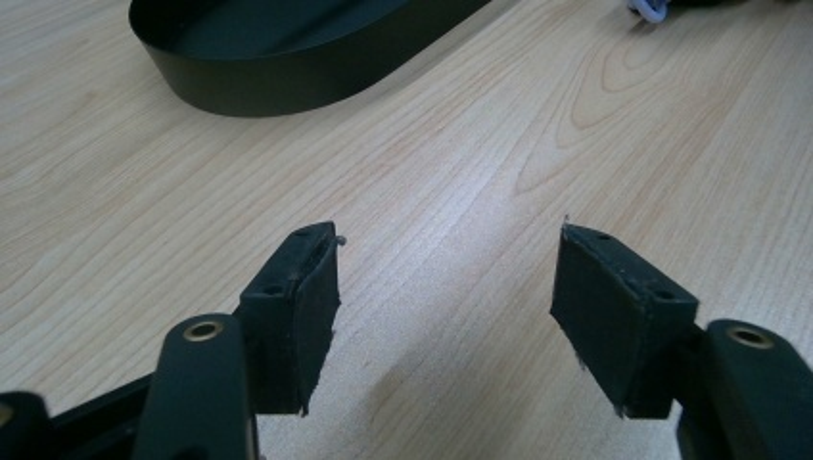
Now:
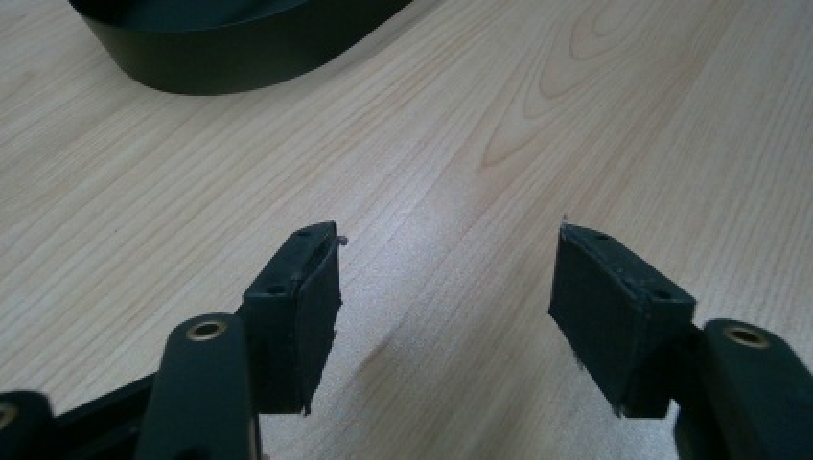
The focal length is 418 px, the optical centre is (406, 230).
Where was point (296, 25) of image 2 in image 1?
[339, 55]
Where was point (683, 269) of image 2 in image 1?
[716, 301]
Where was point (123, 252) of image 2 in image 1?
[172, 263]
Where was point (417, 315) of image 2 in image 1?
[450, 336]
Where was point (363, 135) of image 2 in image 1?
[399, 159]
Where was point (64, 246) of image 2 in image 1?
[117, 256]
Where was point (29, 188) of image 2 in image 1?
[88, 200]
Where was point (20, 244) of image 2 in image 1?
[78, 252]
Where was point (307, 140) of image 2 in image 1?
[346, 163]
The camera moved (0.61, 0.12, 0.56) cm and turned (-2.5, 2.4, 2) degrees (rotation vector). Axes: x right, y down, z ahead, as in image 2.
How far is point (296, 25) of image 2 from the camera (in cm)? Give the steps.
Same point in image 1: (339, 55)
Lens distortion: small
Without the rotation = (339, 55) rotated by (2.5, -2.4, -2) degrees = (313, 34)
Disparity in x = 313 − 296 = 17 px
Pixels from centre = 313 − 406 = -93 px
Depth = (focal length × move right − pixels from centre × move ahead) / disparity = (418 × 0.61 − (-93) × 0.56) / 17 = (254.98 − (-52.08)) / 17 = 307.06 / 17 = 18.1 cm
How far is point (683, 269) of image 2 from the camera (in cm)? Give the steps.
Same point in image 1: (716, 301)
Lens distortion: small
Without the rotation = (716, 301) rotated by (2.5, -2.4, -2) degrees = (690, 270)
Disparity in x = 690 − 683 = 7 px, too small to triangulate
Depth by eye ≈ 12.8 cm
